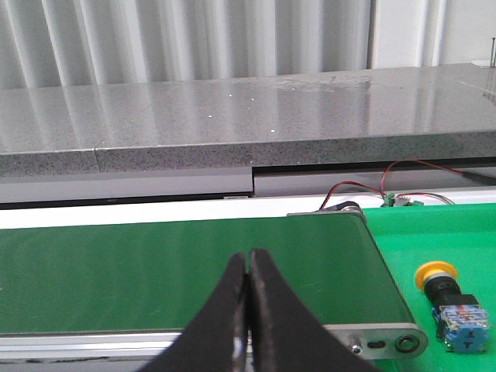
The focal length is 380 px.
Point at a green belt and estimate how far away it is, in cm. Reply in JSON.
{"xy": [155, 263], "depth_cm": 33.3}
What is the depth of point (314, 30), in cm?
95.7
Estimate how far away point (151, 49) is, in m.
0.997
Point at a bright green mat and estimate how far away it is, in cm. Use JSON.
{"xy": [449, 232], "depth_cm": 46.0}
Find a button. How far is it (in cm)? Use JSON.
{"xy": [451, 298], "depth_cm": 32.5}
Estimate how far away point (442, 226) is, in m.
0.459
